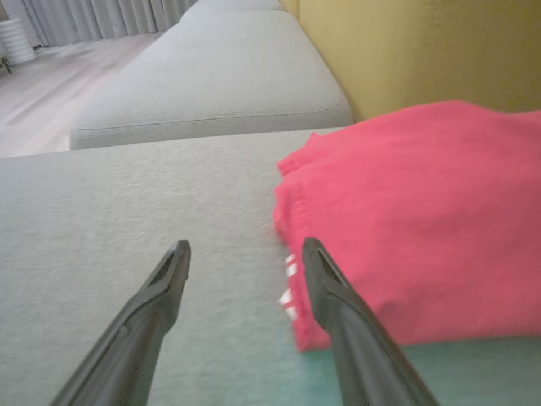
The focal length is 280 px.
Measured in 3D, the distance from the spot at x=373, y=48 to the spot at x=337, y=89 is 8.6cm.
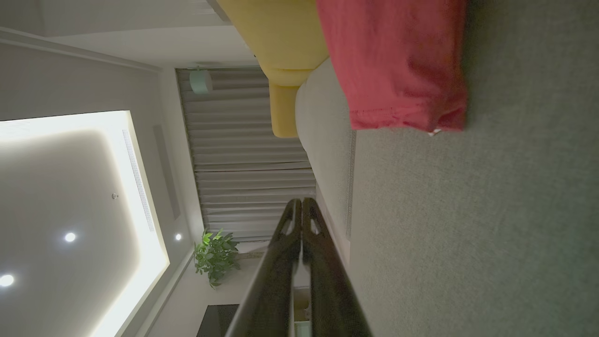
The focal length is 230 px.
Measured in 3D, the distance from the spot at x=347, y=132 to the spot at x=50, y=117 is 247.1cm.
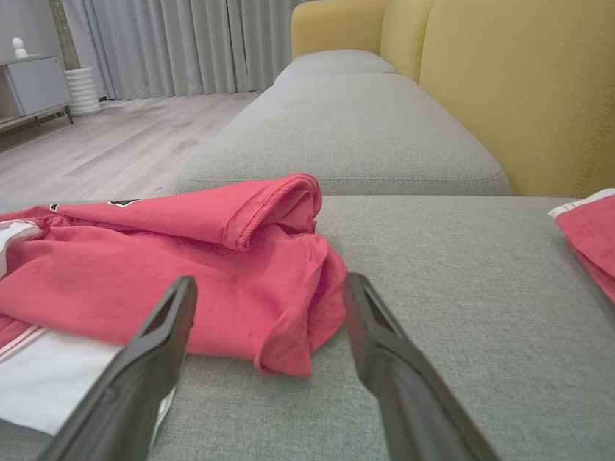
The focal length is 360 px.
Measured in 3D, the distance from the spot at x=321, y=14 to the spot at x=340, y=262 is 267.9cm.
